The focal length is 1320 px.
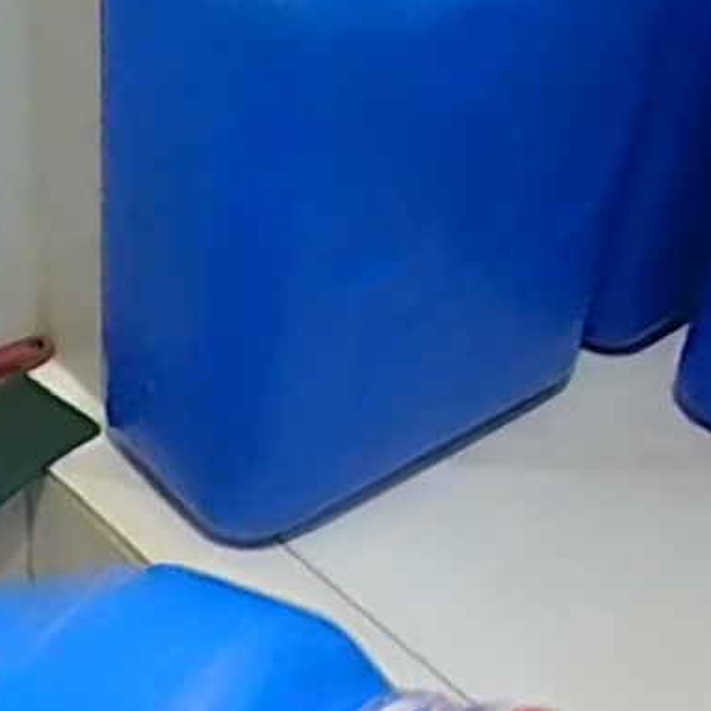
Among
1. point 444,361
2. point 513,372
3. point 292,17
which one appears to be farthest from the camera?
point 513,372

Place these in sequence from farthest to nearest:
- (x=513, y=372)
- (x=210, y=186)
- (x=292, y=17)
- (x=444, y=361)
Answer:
(x=513, y=372)
(x=444, y=361)
(x=210, y=186)
(x=292, y=17)

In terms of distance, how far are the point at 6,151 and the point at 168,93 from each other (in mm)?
206

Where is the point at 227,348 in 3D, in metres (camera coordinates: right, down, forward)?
(-0.069, -0.004, 0.713)

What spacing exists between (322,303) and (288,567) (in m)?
0.18

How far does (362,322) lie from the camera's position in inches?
27.41

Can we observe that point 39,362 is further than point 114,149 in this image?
Yes

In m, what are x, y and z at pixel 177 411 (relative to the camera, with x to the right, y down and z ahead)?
(-0.103, 0.032, 0.762)

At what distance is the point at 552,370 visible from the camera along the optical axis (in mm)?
899

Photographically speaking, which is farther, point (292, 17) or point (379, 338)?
point (379, 338)

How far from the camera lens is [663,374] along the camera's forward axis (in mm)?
923

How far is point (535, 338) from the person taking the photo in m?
0.85

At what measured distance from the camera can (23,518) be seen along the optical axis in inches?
34.33

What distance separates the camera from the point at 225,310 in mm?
702

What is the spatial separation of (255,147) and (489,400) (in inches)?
9.83

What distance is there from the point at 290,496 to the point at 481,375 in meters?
0.14

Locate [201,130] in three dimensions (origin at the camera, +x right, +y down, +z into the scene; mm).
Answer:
(-77, -113, 657)

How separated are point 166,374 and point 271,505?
0.315 feet

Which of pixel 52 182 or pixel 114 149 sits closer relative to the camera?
pixel 114 149

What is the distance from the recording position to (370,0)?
613 millimetres

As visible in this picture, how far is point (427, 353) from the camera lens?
0.74m

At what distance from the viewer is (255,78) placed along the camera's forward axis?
2.053ft

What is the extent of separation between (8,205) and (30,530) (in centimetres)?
21.5
